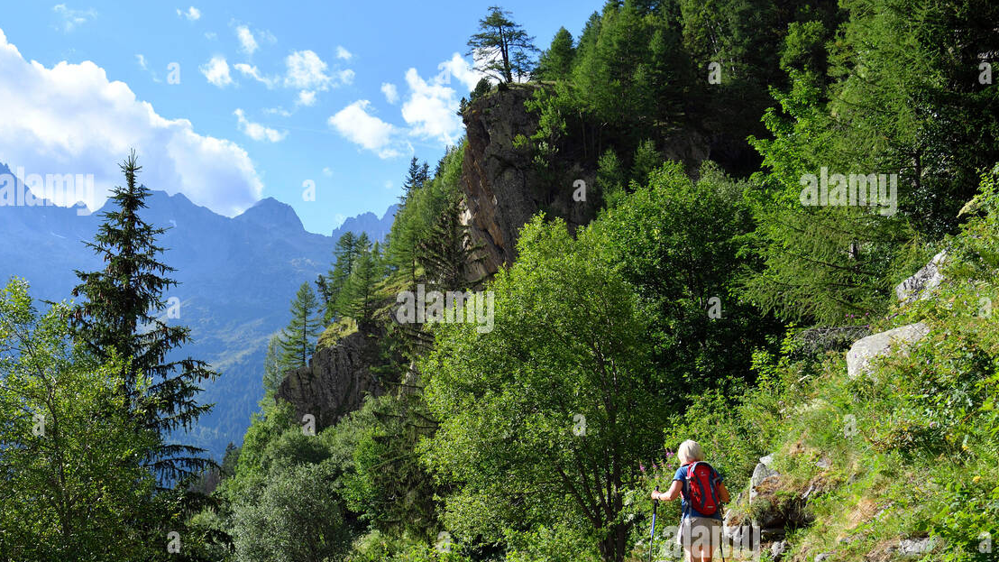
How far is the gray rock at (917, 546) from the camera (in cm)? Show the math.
Edges: (898, 548), (936, 544)
Physical size ~ 36.0 cm
Size in the image = sqrt((936 - 898)**2 + (548 - 544)**2) = 38 px
Focal length ~ 580 px
Distance = focal length * physical size / size in the image = 580 * 36.0 / 38 = 549.5 cm
